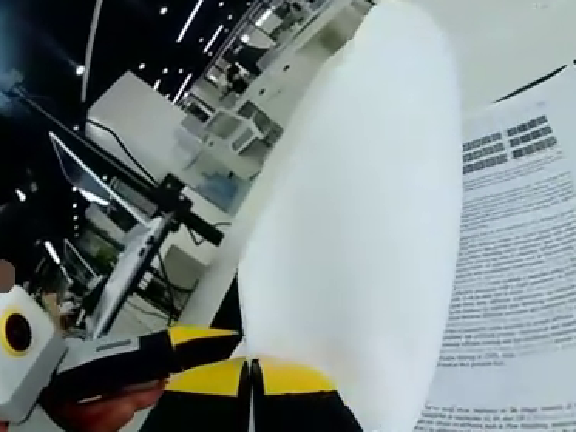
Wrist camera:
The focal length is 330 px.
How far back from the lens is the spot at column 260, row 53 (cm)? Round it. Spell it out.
Four hundred forty-five centimetres

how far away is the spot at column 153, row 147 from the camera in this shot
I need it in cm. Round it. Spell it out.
Four hundred nine centimetres

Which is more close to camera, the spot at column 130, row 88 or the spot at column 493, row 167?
The spot at column 493, row 167

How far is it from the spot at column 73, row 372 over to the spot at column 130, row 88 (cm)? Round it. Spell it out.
Five hundred six centimetres

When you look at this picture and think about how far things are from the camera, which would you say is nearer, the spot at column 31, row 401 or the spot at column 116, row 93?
The spot at column 31, row 401

